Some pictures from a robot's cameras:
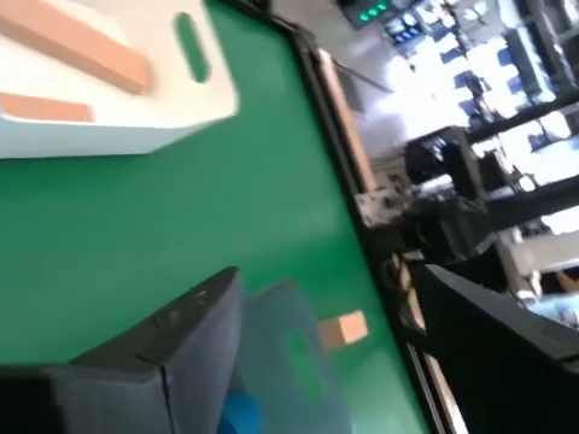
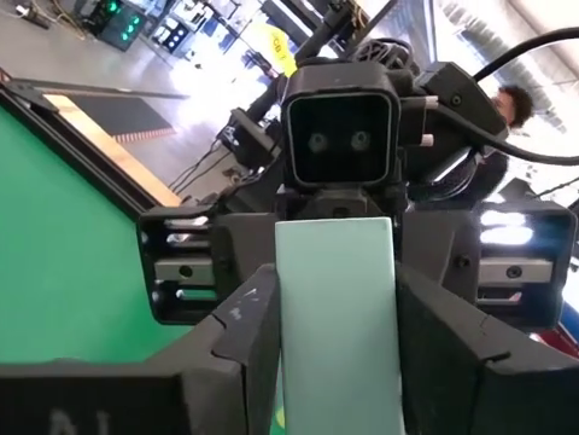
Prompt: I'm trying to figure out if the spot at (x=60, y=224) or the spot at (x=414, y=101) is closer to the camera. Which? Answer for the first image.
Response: the spot at (x=60, y=224)

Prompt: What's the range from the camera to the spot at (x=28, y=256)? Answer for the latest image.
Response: around 40 cm

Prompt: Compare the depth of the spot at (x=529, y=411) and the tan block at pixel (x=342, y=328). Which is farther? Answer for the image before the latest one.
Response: the tan block at pixel (x=342, y=328)

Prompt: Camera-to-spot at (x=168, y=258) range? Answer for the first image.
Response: around 30 cm

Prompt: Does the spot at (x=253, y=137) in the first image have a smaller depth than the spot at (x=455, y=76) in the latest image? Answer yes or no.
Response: no

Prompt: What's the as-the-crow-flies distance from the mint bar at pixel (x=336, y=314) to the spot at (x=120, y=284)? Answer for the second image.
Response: around 44 cm

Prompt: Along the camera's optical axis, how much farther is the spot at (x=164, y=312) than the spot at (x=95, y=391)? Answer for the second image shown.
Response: around 15 cm

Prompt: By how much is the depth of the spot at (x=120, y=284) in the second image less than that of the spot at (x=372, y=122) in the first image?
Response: 309 cm

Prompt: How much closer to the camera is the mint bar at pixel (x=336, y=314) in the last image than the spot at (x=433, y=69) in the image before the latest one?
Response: 448 cm

